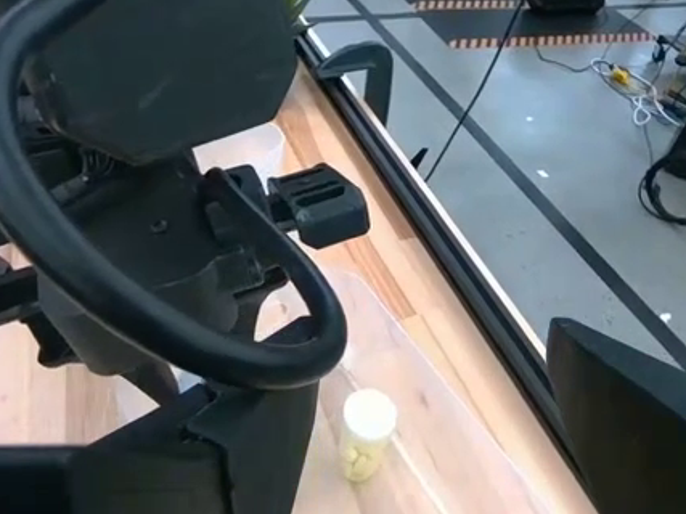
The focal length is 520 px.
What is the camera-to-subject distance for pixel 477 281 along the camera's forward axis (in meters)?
0.40

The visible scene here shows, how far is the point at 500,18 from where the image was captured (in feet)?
9.81

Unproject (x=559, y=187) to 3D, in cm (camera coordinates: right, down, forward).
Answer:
(82.5, -26.5, 190.8)

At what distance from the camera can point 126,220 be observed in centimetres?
15.4

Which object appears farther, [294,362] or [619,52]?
[619,52]

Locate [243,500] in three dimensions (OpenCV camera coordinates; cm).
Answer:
(-1.2, 3.0, 6.7)

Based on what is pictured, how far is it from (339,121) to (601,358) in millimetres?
520

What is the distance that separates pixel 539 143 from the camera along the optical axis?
210.1 cm

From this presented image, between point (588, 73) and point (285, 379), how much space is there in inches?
118.56

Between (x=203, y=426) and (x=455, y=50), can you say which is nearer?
(x=203, y=426)

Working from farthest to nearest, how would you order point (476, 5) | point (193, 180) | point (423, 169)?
point (476, 5) > point (423, 169) > point (193, 180)

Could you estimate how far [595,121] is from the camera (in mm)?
2273

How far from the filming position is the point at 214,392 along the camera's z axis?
74mm

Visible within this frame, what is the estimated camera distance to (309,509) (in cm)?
29.7

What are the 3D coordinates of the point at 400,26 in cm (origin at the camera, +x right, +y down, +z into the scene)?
(31.8, -125.2, 278.8)

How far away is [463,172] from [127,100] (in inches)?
75.00

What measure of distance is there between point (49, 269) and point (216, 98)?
6.3 cm

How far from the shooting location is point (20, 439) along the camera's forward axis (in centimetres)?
31.8

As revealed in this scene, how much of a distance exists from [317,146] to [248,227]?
413 mm

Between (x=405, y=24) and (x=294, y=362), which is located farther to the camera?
(x=405, y=24)

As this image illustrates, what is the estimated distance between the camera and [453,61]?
2.55 m

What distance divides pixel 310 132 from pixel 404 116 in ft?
5.53

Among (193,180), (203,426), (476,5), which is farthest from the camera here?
(476,5)
